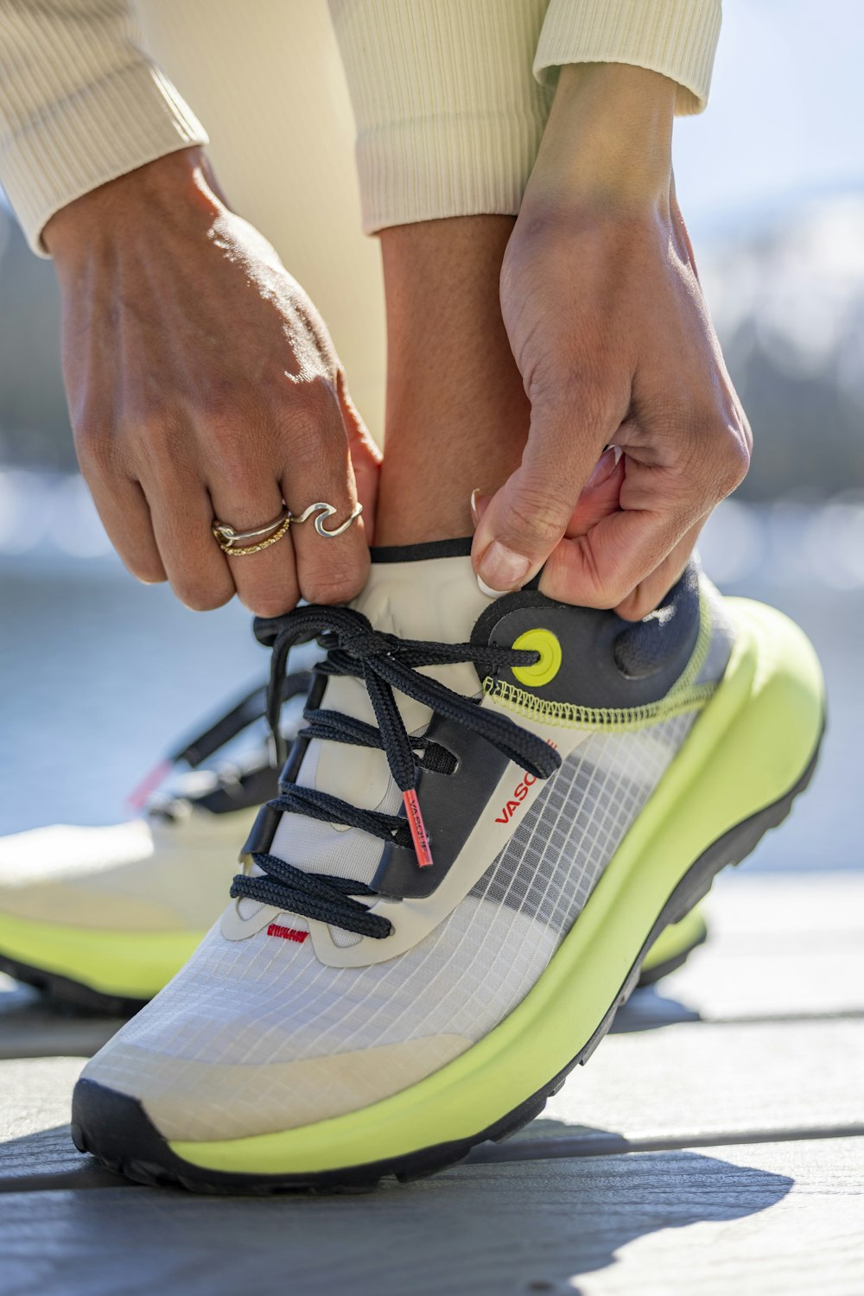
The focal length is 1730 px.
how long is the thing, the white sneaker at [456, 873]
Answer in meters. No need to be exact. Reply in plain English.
0.26m or so.

